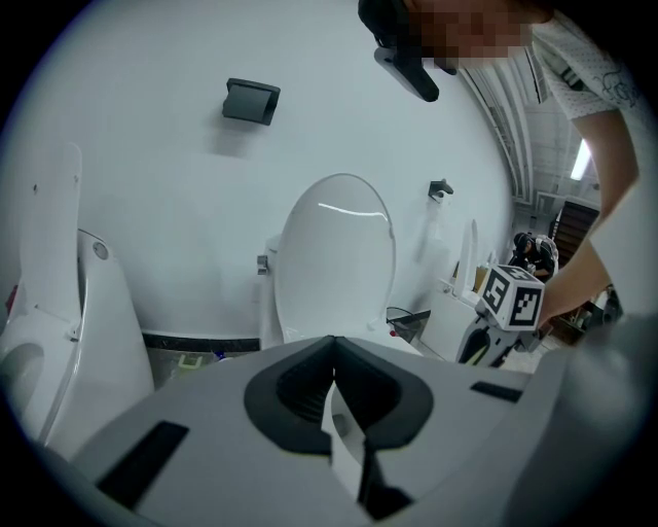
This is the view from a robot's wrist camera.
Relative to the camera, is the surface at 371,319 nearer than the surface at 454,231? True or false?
True
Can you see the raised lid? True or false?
True
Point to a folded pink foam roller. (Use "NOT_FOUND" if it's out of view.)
NOT_FOUND
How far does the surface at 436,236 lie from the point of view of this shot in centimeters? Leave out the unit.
102.8
